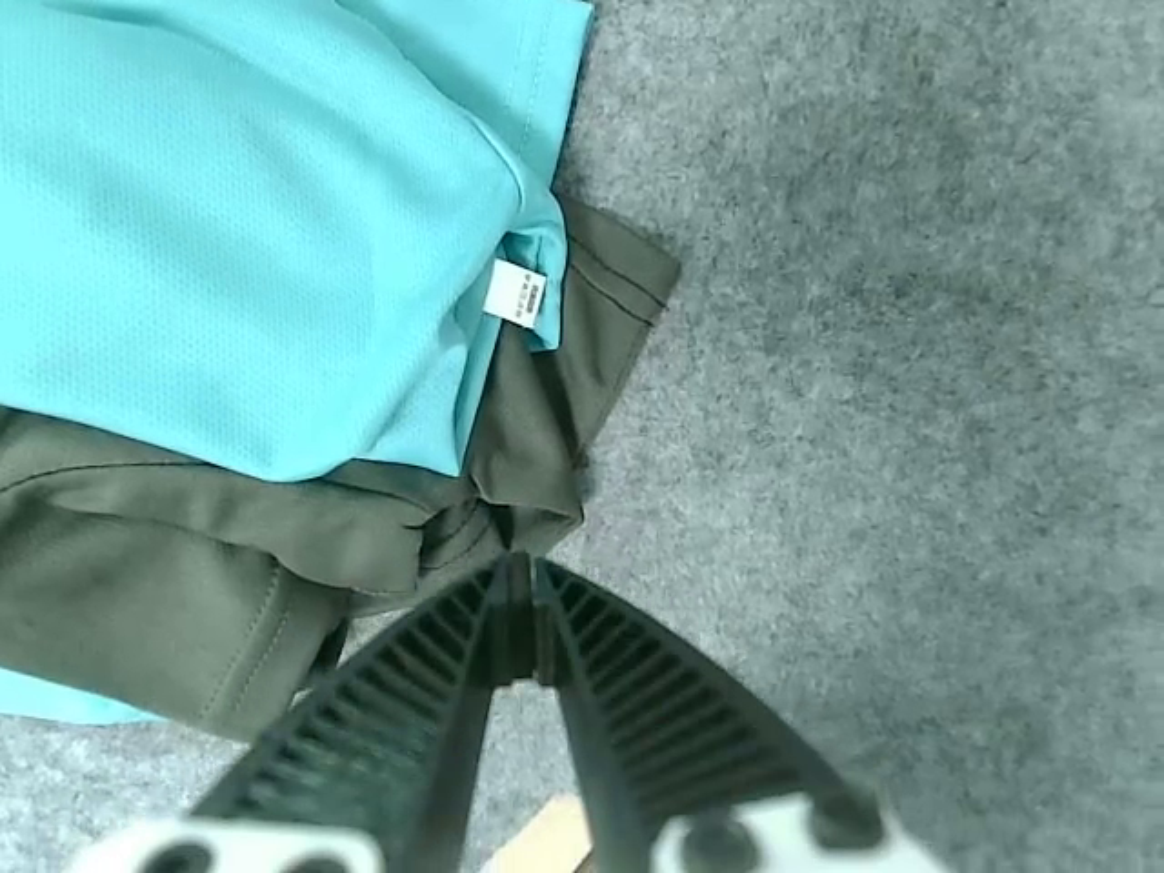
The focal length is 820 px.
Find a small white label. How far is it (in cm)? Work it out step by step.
Location: (522, 297)
Edges: (505, 321), (523, 268)
Apparent size = √((523 - 505)² + (321 - 268)²) = 56 px
True size ≈ 1.3 cm
Depth = focal length × true size / apparent size = 820 × 1.3 / 56 = 19.0 cm
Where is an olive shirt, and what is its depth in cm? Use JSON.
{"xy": [128, 602], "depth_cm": 18.5}
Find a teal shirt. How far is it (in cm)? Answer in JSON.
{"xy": [239, 239], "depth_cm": 16.9}
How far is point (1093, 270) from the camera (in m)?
0.21
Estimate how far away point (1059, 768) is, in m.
0.23
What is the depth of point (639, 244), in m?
0.21
